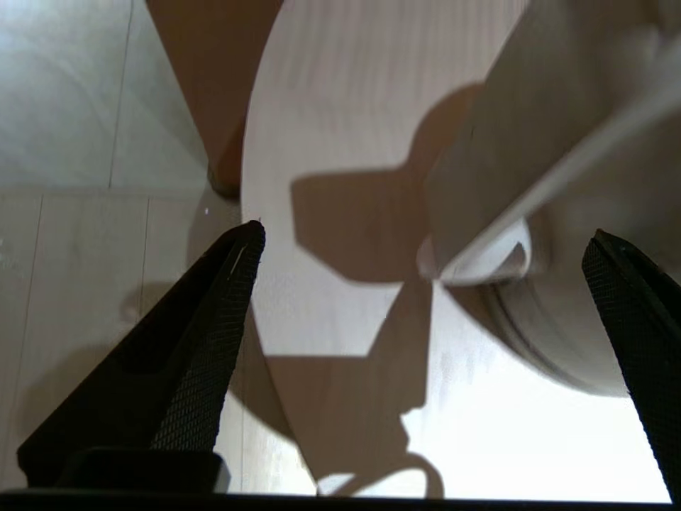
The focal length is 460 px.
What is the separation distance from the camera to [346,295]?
0.709 ft

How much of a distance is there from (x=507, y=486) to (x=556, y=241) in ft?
0.39

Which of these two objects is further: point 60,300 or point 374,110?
point 60,300

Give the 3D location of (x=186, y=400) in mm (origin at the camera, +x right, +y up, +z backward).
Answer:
(-26, -25, -82)

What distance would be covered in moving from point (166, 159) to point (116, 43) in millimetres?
326

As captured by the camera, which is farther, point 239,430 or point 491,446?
point 239,430

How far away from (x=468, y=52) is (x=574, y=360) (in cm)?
18.0

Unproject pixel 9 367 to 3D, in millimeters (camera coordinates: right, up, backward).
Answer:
(-637, -219, -954)

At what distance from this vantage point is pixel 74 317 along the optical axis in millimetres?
985

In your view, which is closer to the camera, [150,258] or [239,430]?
[239,430]

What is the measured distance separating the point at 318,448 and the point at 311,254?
0.09 meters

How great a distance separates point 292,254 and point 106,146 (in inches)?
40.43

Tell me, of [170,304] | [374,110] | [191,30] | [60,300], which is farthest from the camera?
[60,300]

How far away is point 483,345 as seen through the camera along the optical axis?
0.705ft

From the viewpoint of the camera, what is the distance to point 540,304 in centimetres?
17.7

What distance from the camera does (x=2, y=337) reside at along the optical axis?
0.97 meters

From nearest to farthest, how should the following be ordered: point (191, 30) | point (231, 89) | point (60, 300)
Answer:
point (191, 30) → point (231, 89) → point (60, 300)

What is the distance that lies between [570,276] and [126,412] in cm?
13.9

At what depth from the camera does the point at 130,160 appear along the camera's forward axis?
1.08 meters

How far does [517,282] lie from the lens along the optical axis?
0.615 feet

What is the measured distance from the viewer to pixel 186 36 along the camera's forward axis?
591 millimetres

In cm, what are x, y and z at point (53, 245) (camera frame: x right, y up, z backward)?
(-59.3, 2.1, -102.0)

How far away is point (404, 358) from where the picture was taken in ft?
0.69
